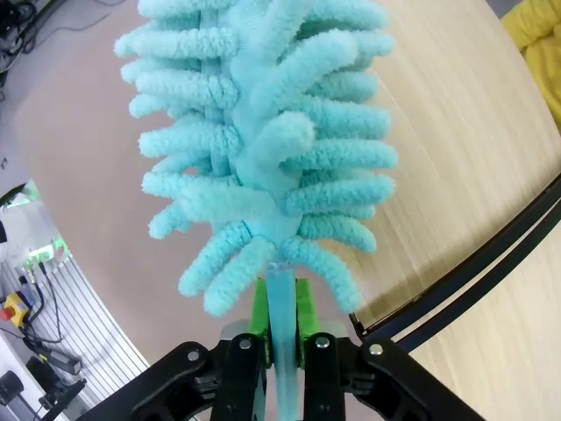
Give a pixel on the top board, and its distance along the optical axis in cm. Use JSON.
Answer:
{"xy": [464, 159], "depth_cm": 16.2}

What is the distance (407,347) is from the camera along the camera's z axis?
15.6 cm

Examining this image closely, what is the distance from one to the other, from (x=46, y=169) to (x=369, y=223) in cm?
64.5

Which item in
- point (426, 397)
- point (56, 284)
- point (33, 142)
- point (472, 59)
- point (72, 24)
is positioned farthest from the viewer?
point (72, 24)

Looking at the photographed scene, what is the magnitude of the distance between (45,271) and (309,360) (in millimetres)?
879

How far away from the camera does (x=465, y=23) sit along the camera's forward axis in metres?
0.148

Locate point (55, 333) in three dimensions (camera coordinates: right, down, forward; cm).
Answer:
(-67.0, 34.6, 73.1)

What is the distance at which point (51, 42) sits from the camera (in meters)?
1.327

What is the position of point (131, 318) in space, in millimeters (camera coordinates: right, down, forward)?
(-293, 199, 554)

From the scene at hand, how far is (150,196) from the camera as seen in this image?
20.45 inches

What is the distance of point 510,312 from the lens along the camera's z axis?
6.71 inches

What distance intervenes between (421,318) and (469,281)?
35 mm

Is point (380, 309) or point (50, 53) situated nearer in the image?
point (380, 309)

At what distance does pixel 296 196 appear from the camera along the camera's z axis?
94 mm

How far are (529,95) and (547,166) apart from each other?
0.050 m

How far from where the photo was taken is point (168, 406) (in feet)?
0.275

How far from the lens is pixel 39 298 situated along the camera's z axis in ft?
2.337

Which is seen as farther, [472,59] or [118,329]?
[118,329]

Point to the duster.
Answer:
[263, 150]
